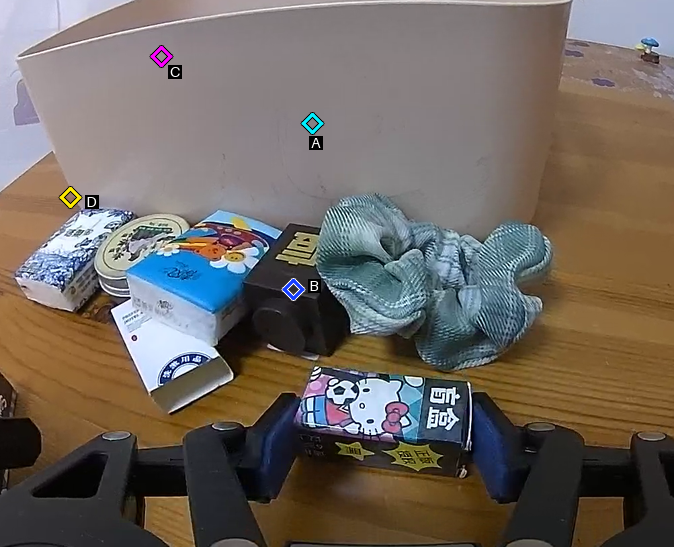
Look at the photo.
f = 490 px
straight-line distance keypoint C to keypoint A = 7.2 cm.
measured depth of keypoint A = 19.5 cm.
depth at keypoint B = 17.9 cm.
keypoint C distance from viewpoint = 18.8 cm.
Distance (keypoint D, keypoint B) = 25.3 cm.
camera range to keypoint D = 33.9 cm.
